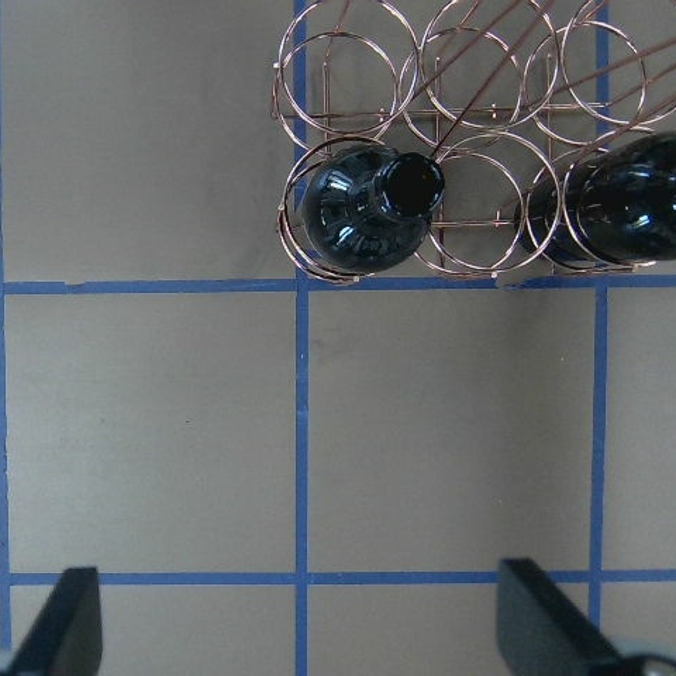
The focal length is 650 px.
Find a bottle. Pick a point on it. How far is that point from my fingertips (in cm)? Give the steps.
Where the fingertips would meet: at (294, 578), depth: about 16.0 cm
Bottle: at (369, 200), depth: about 29.3 cm
Ahead = object depth - fingertip depth = 29.3 - 16.0 = 13.3 cm
Right of the fingertips: about 4.3 cm
Down from the fingertips: about -12.0 cm
Distance = sqrt(ahead^2 + right^2 + down^2) = sqrt(13.3^2 + 4.3^2 + (-12.0)^2) = 18.4 cm
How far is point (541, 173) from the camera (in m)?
0.479
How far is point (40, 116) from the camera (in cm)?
51.6
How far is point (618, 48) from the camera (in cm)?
50.8
